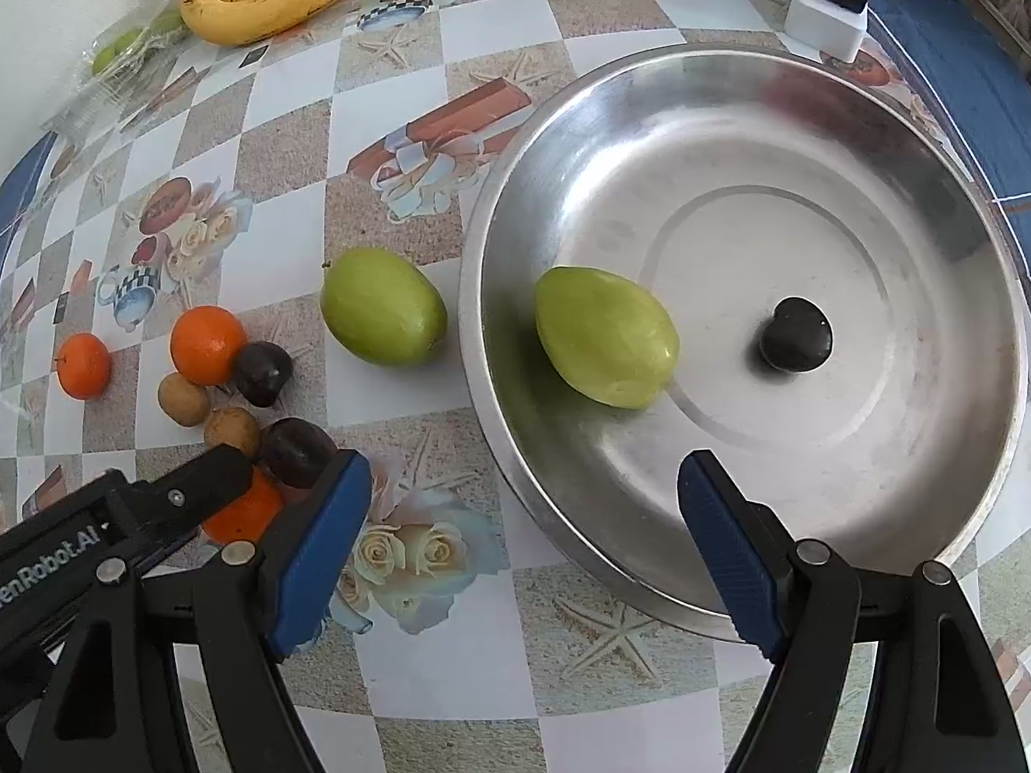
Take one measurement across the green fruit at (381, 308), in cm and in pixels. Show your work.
Real size ≈ 3.8 cm
Edges: (342, 346), (421, 271)
Size in pixels = √((421 − 342)² + (346 − 271)²) = 109 px
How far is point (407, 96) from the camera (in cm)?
22.3
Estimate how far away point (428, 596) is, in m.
0.15
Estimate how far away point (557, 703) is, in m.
0.13
